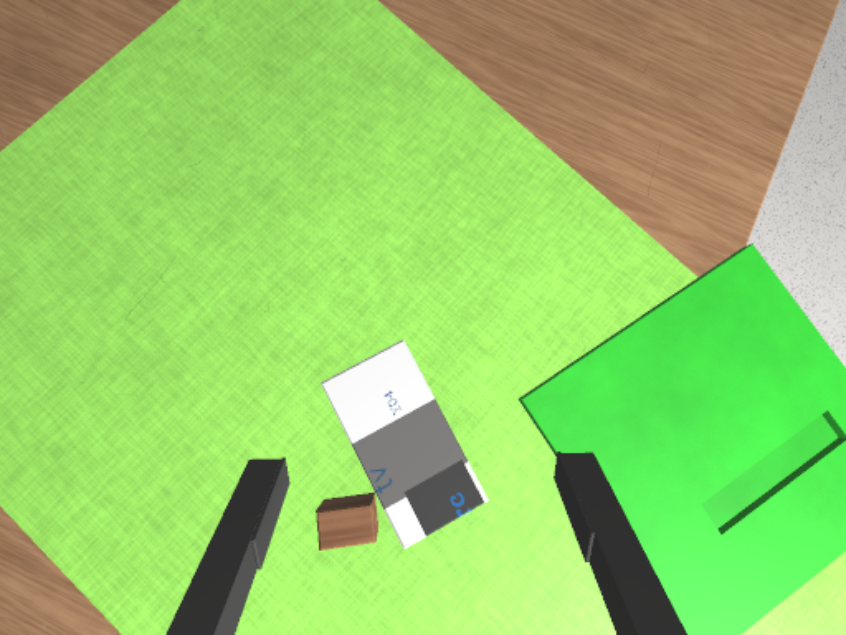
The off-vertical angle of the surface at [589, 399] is 90 degrees.
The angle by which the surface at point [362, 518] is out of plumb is 88 degrees.
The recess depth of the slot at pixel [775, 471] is 7 millimeters.
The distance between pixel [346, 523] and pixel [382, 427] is 102 millimeters.
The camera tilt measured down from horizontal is 81 degrees.
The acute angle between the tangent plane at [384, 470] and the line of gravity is 90 degrees.
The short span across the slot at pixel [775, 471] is 21 millimeters.
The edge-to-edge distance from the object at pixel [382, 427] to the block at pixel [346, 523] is 17 millimeters.
